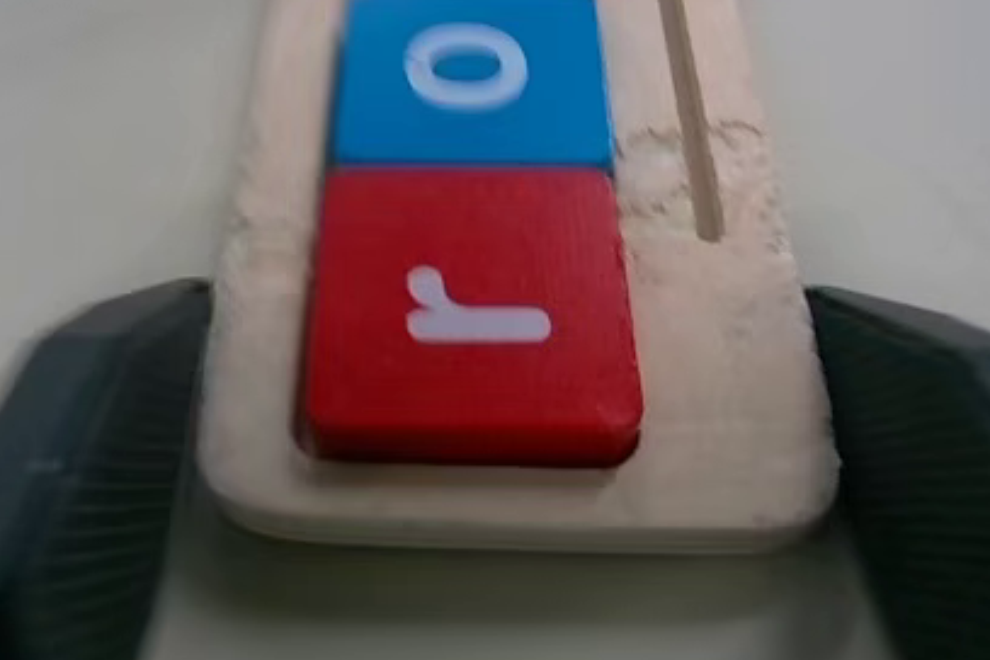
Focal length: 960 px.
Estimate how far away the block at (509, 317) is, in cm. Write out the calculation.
Actual span ~ 2.9 cm
Edge pixels: (311, 312), (628, 320)
Span in the image = sqrt((628 - 311)**2 + (320 - 312)**2) = 317 px
Distance from the camera = focal length * actual span / span in the image = 960 * 2.9 / 317 = 8.8 cm
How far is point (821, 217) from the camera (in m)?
0.11
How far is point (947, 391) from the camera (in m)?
0.08
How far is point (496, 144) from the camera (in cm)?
10.0
